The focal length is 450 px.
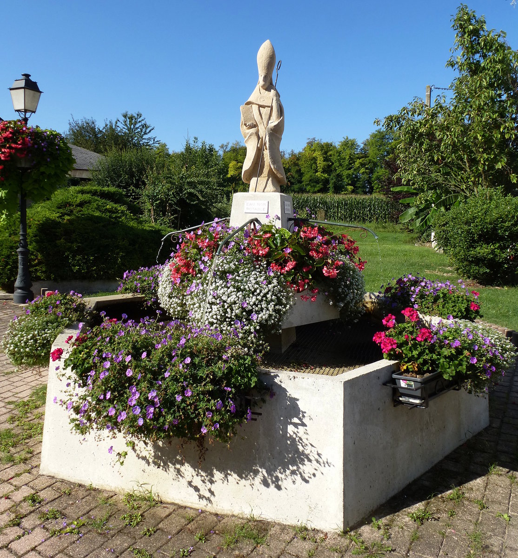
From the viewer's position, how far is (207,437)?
10.8 ft

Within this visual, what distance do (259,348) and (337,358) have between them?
1205mm

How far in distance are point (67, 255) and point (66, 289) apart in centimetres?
82

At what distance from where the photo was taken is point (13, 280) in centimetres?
1080

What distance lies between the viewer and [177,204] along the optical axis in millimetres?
16250

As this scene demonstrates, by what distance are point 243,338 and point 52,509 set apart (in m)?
1.94

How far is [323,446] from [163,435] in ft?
3.53

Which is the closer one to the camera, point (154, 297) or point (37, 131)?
point (154, 297)

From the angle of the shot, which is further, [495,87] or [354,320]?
[495,87]

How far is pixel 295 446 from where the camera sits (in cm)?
316

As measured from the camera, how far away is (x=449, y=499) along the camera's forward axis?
351 cm

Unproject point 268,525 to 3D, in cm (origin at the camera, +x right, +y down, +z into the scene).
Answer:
(6, 172, 317)

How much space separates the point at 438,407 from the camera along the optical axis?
408cm

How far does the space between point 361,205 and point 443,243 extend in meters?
17.1

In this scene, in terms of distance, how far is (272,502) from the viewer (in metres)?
3.21

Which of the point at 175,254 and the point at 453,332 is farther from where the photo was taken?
the point at 175,254

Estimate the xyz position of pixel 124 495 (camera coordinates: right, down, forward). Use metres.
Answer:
(-1.04, 1.68, 3.53)

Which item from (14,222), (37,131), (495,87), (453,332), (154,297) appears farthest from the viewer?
(495,87)

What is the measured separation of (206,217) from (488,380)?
14.4 m

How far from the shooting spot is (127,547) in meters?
2.94

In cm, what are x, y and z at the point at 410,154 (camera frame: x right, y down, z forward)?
(540, -444, 1622)

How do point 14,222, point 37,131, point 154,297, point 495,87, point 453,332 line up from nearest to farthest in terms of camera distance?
point 453,332 < point 154,297 < point 37,131 < point 14,222 < point 495,87

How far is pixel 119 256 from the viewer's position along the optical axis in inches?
432
